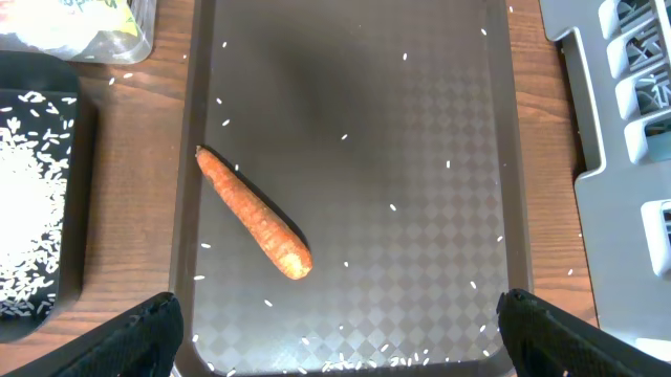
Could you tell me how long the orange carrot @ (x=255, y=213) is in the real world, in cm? Around 13.2 cm.
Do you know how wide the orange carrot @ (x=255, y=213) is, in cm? Around 2.1 cm.
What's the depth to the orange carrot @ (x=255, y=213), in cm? Around 25.4 cm.
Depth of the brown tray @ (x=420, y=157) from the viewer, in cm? Around 31.5 cm.
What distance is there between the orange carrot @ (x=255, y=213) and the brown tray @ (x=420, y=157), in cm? Around 15.8 cm.
